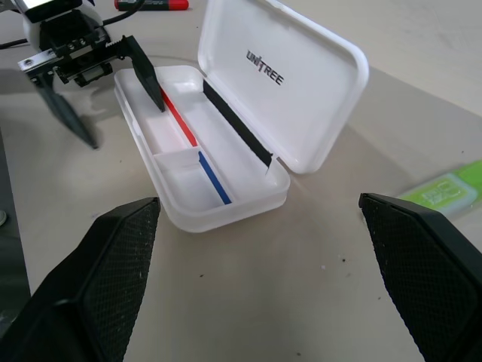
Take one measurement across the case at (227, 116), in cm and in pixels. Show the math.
Real size: about 15.4 cm
Edges: (151, 176), (334, 34)
Size in pixels = sqrt((334 - 151)^2 + (176 - 34)^2) = 232 px
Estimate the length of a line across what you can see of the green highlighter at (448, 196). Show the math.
Real size: about 2.7 cm
Edges: (439, 176), (456, 212)
Size in pixels = sqrt((456 - 439)^2 + (212 - 176)^2) = 40 px
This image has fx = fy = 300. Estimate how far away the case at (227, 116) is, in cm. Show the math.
Depth = focal length * real size / size in pixels = 300 * 15.4 / 232 = 19.9 cm
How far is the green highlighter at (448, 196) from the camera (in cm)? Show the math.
Depth = focal length * real size / size in pixels = 300 * 2.7 / 40 = 20.2 cm
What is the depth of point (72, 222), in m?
0.20
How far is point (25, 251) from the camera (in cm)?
18.8
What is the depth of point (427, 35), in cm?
42.9
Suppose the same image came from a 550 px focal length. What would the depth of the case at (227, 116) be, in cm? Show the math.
Depth = focal length * real size / size in pixels = 550 * 15.4 / 232 = 36.5 cm
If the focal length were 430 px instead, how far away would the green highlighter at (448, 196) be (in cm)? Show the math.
Depth = focal length * real size / size in pixels = 430 * 2.7 / 40 = 29.0 cm
